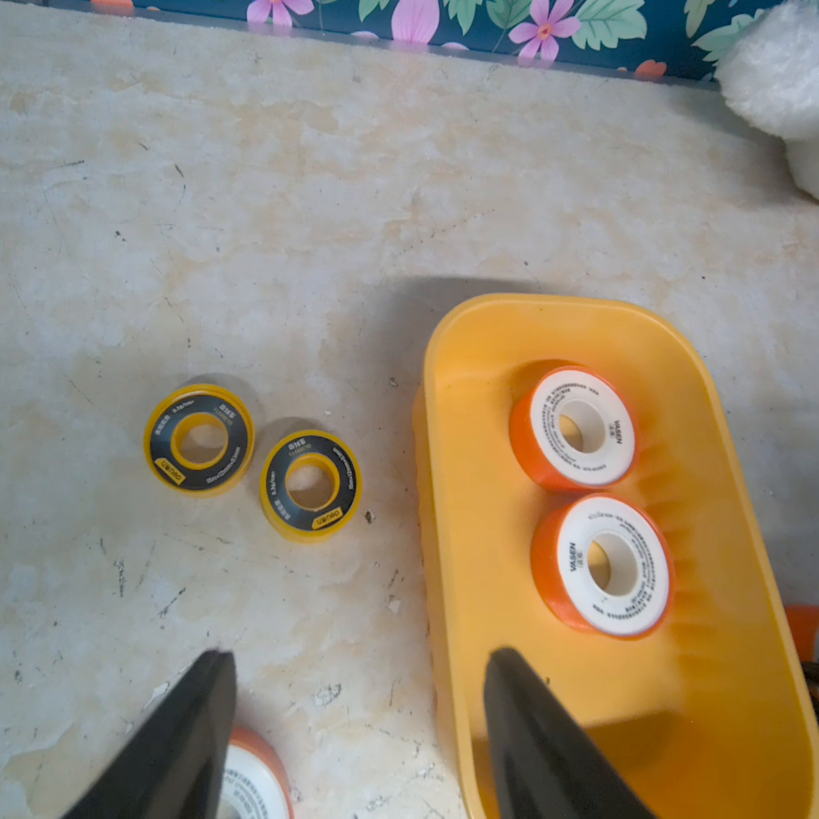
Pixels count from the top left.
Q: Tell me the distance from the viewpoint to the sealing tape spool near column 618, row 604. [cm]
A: 23.7
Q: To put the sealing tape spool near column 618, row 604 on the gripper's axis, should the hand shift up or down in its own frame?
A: down
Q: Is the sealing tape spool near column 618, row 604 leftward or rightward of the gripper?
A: right
